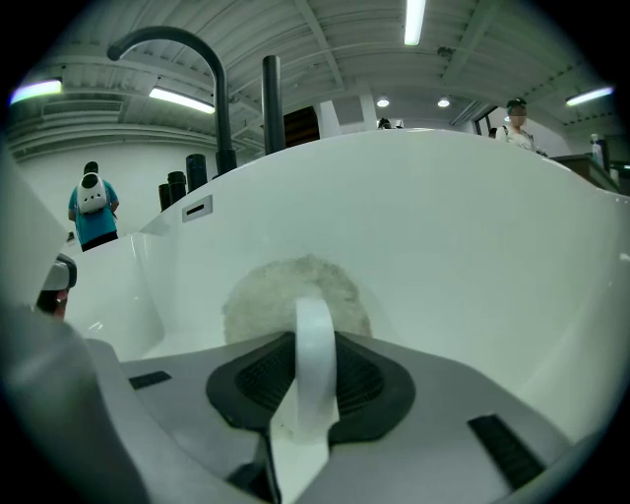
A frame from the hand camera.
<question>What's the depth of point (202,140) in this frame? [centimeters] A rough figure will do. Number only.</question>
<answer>218</answer>
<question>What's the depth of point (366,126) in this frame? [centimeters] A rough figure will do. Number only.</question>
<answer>192</answer>
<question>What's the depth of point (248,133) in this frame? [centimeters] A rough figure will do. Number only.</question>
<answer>275</answer>
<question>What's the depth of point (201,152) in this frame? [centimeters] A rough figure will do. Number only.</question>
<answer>246</answer>
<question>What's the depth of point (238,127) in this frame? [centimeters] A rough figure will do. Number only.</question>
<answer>241</answer>
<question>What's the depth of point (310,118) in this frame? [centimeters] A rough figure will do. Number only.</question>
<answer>255</answer>
